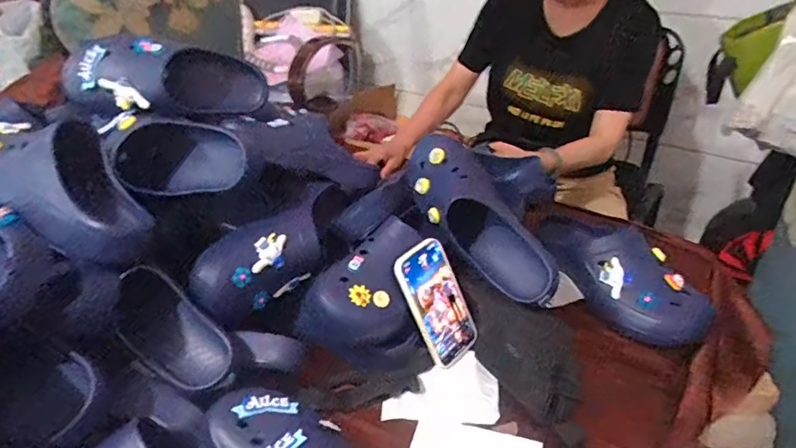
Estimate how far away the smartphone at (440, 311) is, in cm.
68.5
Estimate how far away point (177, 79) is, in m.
0.655
